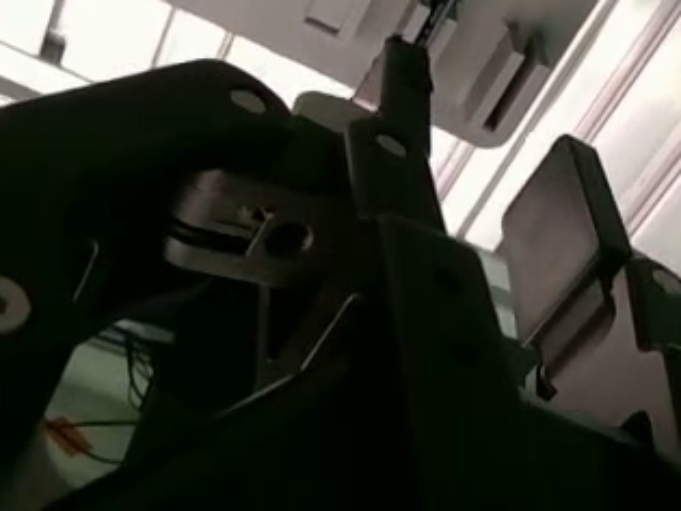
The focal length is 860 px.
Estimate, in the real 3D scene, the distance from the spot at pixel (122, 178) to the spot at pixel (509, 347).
about 4.4 centimetres
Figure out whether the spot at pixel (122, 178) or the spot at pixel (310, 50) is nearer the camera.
the spot at pixel (122, 178)
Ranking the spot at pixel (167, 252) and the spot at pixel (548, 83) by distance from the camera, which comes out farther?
the spot at pixel (548, 83)
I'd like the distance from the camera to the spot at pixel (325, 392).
about 8.3 centimetres
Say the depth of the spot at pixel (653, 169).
about 33.5 centimetres
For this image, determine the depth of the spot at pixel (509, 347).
about 8.8 centimetres
